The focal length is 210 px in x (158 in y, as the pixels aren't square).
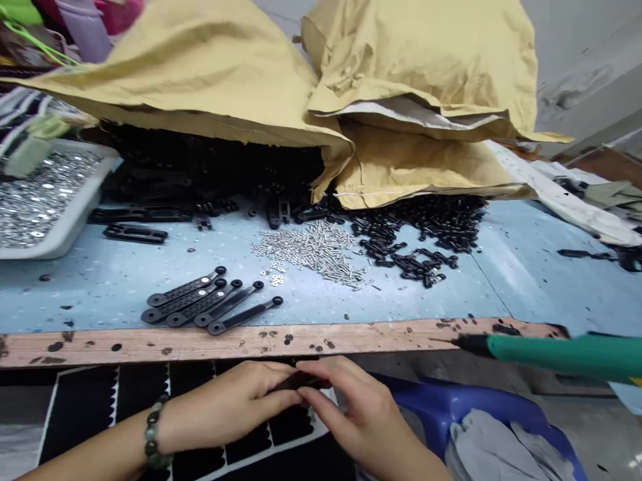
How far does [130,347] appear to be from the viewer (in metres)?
0.20

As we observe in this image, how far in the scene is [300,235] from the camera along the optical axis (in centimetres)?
38.9

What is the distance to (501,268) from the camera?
1.818 feet

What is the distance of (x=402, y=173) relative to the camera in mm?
473

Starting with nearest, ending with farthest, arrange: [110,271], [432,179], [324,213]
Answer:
[110,271] < [324,213] < [432,179]

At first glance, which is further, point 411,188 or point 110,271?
point 411,188

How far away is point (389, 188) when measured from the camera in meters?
0.48

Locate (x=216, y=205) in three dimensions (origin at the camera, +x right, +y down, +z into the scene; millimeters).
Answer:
(-183, -82, 347)

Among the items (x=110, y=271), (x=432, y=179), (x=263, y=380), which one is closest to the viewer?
(x=263, y=380)

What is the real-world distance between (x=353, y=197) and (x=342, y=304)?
0.908 feet

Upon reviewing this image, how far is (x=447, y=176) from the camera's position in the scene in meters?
0.49

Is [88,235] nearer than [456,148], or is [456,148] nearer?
[88,235]

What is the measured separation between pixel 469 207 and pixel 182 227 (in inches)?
27.35

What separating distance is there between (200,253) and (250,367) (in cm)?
20.6

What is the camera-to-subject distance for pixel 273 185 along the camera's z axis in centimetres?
36.5

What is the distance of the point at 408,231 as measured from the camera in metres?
0.53

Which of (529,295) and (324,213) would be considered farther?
(529,295)

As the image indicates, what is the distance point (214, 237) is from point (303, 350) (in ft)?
0.83

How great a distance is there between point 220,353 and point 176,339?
56 millimetres

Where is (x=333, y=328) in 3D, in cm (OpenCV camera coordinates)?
(1.7, 16.7, 30.7)

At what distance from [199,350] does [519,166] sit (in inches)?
61.00

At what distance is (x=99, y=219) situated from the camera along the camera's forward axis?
25.0 centimetres

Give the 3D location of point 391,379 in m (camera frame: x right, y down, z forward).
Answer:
(0.206, 0.557, 0.662)
